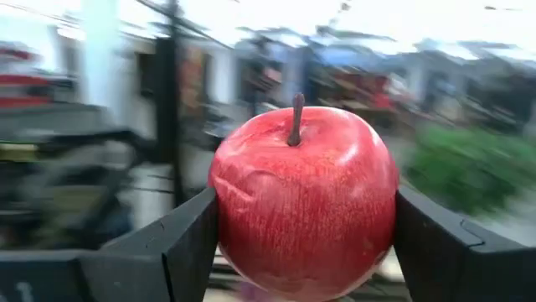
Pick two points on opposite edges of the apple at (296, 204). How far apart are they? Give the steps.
Actual span ≈ 6.0 cm
Opposite edges: (219, 204), (394, 204)
Span in the image = 394 − 219 = 175 px
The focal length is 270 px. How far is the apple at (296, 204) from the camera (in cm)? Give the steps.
Depth = focal length × actual span ÷ span in the image = 270 × 6.0 ÷ 175 = 9.3 cm
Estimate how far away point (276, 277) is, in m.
0.091
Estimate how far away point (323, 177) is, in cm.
8.6
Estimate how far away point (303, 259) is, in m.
0.087
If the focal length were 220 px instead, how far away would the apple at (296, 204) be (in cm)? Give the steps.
Depth = focal length × actual span ÷ span in the image = 220 × 6.0 ÷ 175 = 7.5 cm
